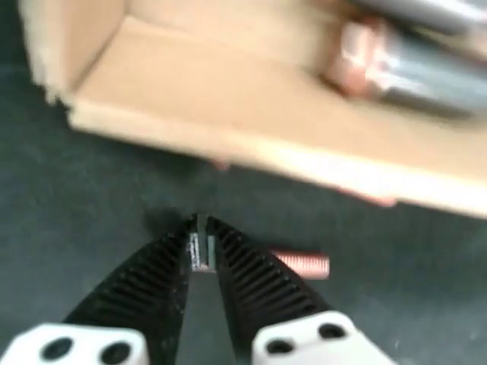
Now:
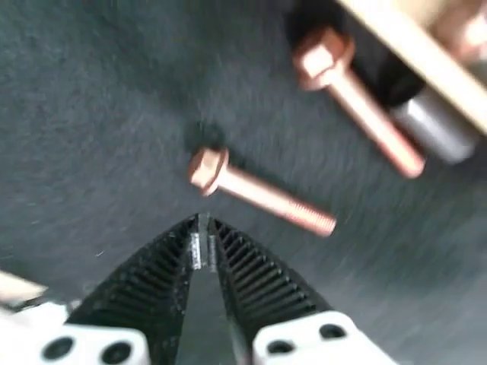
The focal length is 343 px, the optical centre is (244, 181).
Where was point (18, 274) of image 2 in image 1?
hidden
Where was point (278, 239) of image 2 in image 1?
hidden
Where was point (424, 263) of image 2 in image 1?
[424, 264]
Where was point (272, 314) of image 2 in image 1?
on the gripper
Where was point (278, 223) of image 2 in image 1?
hidden
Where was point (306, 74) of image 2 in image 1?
moved
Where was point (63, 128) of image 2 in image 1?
[48, 243]
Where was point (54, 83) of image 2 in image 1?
[22, 213]
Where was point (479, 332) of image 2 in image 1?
out of view
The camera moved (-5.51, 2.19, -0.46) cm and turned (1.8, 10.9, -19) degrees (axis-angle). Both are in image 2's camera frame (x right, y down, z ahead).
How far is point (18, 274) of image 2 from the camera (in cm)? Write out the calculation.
Same point in image 1: hidden, so can't triangulate
Estimated depth ≈ 23.0 cm
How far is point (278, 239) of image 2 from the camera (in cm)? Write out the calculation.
Same point in image 1: hidden, so can't triangulate
Estimated depth ≈ 17.8 cm
